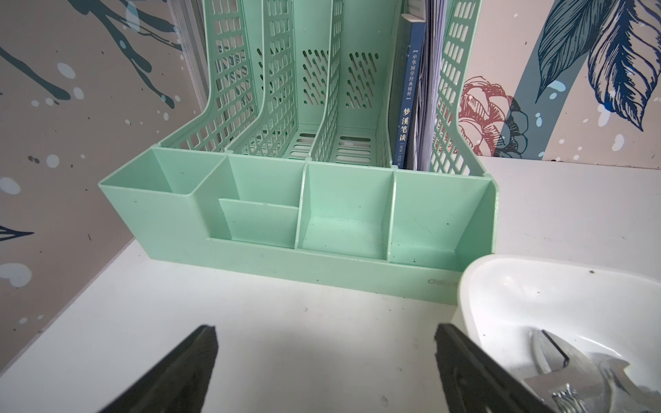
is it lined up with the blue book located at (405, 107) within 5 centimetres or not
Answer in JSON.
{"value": false}

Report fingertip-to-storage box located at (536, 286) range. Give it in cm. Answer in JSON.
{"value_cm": 18.5}

